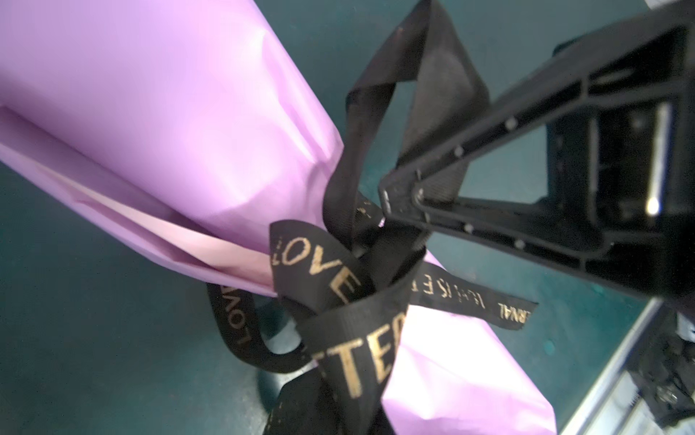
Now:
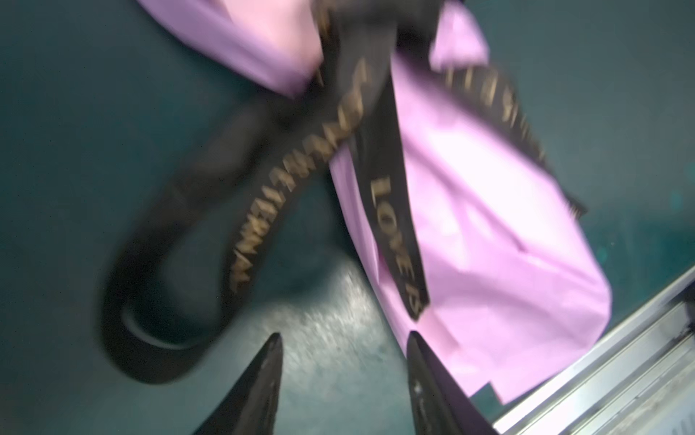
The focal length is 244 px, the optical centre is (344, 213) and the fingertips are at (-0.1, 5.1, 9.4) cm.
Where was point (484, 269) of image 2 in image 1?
[447, 412]
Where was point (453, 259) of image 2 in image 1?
[419, 411]
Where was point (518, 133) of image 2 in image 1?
[456, 297]
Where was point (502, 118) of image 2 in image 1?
[443, 295]
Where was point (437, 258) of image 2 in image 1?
[406, 416]
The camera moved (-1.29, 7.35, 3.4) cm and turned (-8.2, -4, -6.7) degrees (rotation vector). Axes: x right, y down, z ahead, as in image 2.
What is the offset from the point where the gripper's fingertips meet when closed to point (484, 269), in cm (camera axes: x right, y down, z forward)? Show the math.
Match in image 1: (447, 412)
Lens distortion: small, but non-square pixels can throw off triangulation
Estimated depth ≈ 12.0 cm
Right of the camera ≈ 6.9 cm
Down from the camera ≈ 2.6 cm
Offset = (right, down, depth) − fingertips = (6.9, 2.6, 12.0) − (-0.1, 5.1, 9.4) = (7.0, -2.5, 2.6) cm
Would closing now pinch that exact spot? no
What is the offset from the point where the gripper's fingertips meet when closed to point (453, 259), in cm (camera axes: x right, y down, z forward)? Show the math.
Match in image 1: (419, 411)
Lens distortion: small, but non-square pixels can throw off triangulation
Estimated depth ≈ 12.0 cm
Right of the camera ≈ 5.4 cm
Down from the camera ≈ 2.1 cm
Offset = (right, down, depth) − fingertips = (5.4, 2.1, 12.0) − (-0.1, 5.1, 9.4) = (5.5, -3.0, 2.6) cm
Would closing now pinch that exact spot? no
